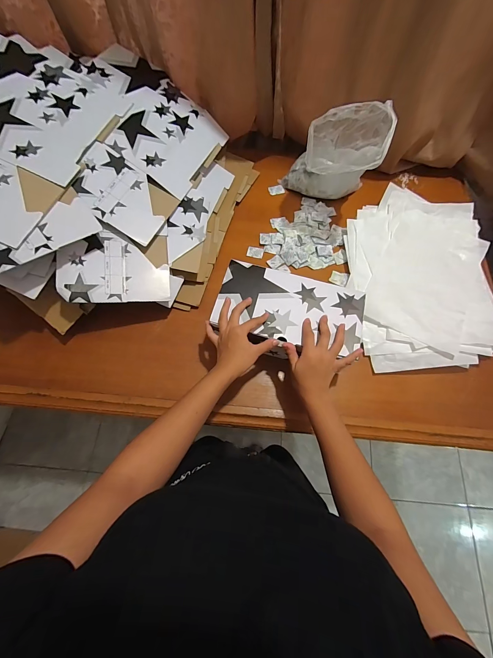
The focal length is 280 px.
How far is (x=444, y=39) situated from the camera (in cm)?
52.3

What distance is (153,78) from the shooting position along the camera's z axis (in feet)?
2.158

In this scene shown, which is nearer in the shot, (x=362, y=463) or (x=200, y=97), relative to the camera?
(x=362, y=463)

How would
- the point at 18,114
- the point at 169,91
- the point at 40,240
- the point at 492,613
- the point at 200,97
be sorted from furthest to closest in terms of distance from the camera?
the point at 492,613 > the point at 200,97 > the point at 169,91 > the point at 18,114 > the point at 40,240

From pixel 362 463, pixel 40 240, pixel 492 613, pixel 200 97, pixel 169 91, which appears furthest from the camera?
pixel 492 613

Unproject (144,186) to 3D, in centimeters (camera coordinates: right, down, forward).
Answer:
(-21.3, -29.9, 58.7)

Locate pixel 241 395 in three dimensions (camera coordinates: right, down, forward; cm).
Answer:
(-0.9, 13.6, 57.4)

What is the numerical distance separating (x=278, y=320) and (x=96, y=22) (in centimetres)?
80.6

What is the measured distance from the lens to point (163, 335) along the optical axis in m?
0.611

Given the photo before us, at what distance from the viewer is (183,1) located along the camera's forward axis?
0.569 m

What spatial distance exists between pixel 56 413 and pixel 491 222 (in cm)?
258.3

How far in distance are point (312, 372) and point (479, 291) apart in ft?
1.593

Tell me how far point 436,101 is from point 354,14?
0.265 meters

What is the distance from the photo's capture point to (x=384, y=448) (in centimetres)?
127.0

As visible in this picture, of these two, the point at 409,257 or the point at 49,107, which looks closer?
the point at 49,107

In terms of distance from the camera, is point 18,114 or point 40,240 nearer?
point 40,240

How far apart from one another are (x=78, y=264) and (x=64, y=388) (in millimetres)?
255

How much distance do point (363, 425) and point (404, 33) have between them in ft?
2.521

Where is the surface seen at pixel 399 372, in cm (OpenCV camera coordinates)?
(33.4, 9.5, 61.1)

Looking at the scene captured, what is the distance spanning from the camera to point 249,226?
726 mm

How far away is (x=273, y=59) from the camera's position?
1.892 ft

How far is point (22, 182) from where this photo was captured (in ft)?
1.609

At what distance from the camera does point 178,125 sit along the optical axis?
65.9 centimetres
